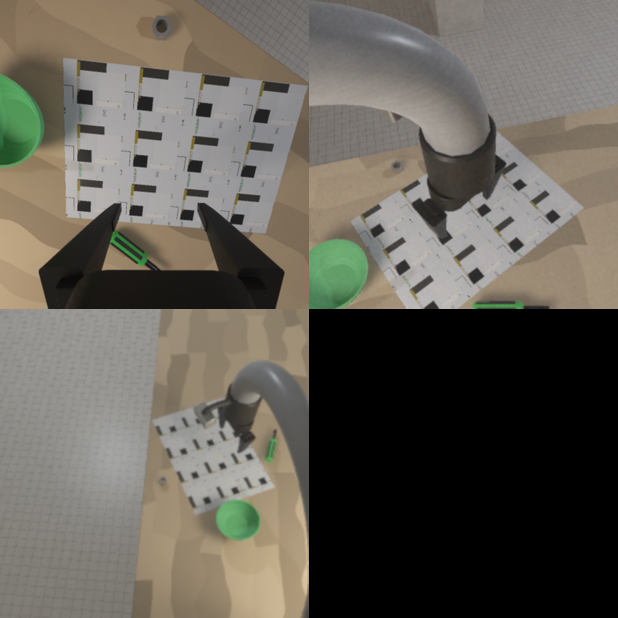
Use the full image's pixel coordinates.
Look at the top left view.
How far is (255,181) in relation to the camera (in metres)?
0.23

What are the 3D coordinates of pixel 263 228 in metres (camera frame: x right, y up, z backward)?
(0.163, -0.112, -0.244)

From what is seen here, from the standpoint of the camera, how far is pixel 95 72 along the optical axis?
0.20 metres

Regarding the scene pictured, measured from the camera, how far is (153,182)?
227 millimetres

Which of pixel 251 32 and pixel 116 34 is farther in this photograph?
pixel 251 32

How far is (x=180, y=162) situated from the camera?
22.1 centimetres

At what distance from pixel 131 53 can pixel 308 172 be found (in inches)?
11.09

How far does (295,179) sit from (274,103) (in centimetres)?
11.3

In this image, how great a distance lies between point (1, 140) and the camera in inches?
8.16

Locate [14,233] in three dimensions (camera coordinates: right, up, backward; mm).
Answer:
(-207, -117, -245)

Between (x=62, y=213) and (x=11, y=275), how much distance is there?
14.4 centimetres

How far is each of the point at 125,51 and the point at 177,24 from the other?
66mm

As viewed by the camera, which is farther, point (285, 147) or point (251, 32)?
point (251, 32)

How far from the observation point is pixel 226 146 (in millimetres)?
216

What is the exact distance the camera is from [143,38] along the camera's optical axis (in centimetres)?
18.9

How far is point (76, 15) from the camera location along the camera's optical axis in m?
0.18

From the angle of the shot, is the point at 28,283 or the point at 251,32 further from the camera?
the point at 251,32
